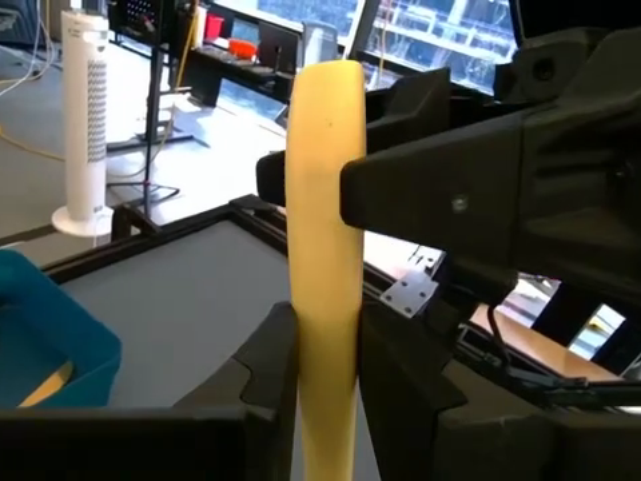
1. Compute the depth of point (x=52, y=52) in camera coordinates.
Approx. 172.0 inches.
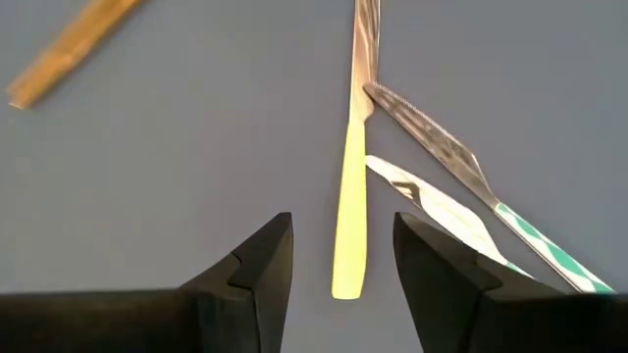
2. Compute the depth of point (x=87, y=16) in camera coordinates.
Approx. 7.9 inches.
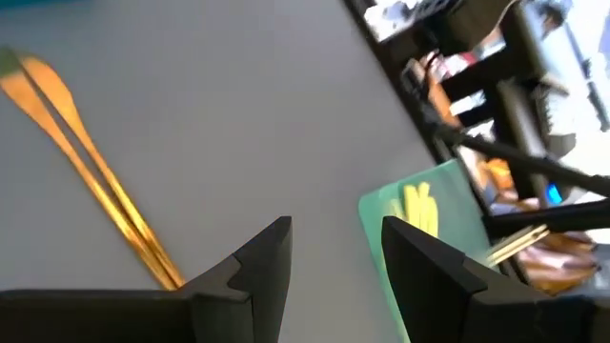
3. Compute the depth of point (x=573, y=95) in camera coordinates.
Approx. 39.3 inches.
